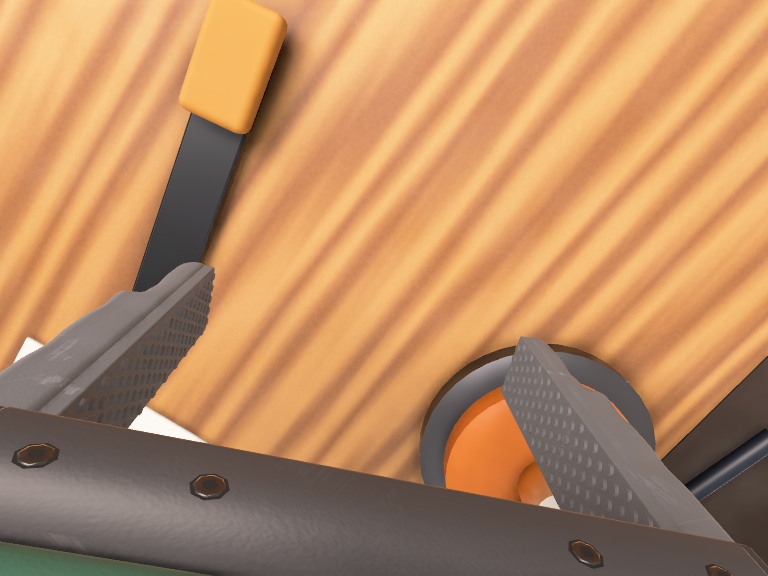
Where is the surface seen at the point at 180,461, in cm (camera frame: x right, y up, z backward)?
(-2.6, -2.3, -6.7)

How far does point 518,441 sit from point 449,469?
36mm

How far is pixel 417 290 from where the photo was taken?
251 millimetres

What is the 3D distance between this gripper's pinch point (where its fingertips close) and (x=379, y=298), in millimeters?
69

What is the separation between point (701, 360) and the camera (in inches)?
10.10

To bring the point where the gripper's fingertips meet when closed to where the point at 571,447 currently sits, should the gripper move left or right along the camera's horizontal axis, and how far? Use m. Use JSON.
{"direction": "right", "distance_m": 0.057}

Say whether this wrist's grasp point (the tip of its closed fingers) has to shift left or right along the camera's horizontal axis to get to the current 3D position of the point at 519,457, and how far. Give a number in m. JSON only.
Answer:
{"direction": "right", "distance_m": 0.071}

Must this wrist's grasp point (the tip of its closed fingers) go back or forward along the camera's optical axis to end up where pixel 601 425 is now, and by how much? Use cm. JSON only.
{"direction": "back", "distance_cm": 5.4}

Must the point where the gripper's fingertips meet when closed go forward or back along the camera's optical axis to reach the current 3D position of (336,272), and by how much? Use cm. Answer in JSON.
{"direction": "forward", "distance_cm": 6.5}

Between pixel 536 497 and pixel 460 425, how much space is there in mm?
46

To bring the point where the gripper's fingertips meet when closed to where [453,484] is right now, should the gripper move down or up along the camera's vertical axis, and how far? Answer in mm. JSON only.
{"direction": "down", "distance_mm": 79}

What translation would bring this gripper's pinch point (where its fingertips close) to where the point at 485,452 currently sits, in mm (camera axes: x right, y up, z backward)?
(55, -62, -57)

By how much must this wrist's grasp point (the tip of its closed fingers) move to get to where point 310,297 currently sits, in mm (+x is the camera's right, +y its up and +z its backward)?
(-30, 11, -69)

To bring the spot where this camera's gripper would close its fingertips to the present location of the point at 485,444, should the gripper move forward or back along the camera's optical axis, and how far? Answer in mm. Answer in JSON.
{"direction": "forward", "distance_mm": 55}

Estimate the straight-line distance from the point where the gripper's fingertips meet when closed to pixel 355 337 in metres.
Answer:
0.07

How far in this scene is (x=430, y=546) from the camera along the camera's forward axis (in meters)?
0.06

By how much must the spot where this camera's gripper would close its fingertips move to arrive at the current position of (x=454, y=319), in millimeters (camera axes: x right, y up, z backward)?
(42, 0, -70)

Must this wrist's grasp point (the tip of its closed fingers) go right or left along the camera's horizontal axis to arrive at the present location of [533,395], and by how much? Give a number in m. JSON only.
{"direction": "right", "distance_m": 0.055}

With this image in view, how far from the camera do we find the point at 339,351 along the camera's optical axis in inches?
10.31

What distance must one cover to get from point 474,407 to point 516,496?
0.05 m
